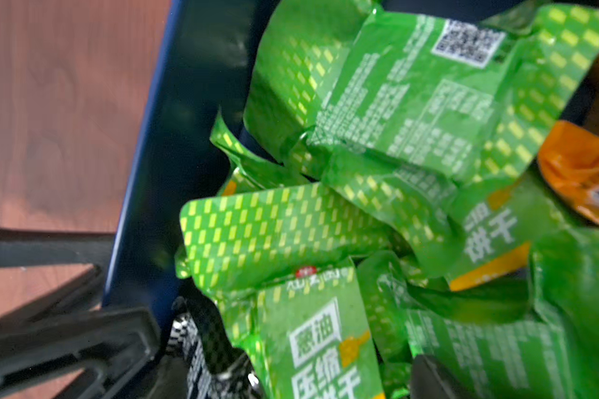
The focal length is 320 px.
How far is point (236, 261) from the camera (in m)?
0.091
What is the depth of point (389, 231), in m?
0.101
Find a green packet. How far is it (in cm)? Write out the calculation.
Location: (411, 109)
Opposite edges: (278, 5), (534, 155)
Apparent size = √((534 − 278)² + (155 − 5)²) = 297 px
Actual size ≈ 8.3 cm
Depth = focal length × actual size ÷ apparent size = 320 × 8.3 ÷ 297 = 8.9 cm
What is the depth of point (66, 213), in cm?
16.0
